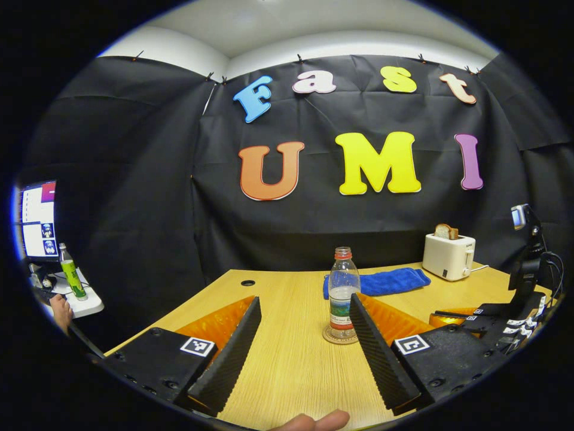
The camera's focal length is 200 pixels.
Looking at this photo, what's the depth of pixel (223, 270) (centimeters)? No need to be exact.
Looks like 80 cm.
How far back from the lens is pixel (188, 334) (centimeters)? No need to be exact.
Maybe 8 cm.
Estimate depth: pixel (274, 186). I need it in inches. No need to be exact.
Depth: 29 in.
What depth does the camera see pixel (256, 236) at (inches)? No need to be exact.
30 in from the camera.
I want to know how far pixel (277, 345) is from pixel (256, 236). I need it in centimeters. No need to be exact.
That's roughly 52 cm.
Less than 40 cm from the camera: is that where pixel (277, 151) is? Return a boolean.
False
